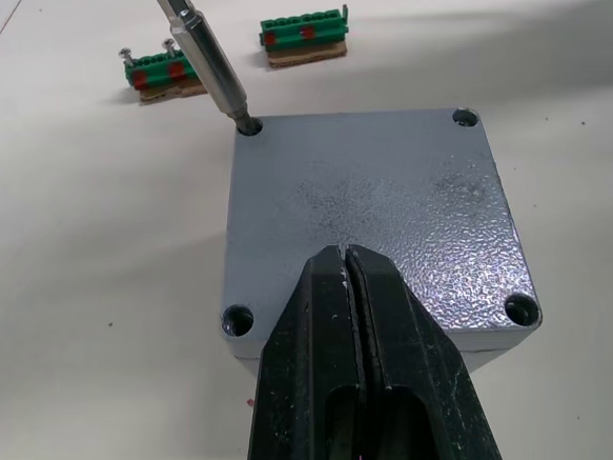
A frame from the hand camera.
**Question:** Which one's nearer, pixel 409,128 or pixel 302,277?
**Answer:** Pixel 302,277

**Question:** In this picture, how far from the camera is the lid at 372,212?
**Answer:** ~11.0 cm

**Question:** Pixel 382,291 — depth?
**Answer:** ~7.7 cm

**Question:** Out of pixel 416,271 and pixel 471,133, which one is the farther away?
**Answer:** Pixel 471,133

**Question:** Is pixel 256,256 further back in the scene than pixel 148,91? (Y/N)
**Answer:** N

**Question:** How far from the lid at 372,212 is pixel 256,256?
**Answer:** ~3.3 cm

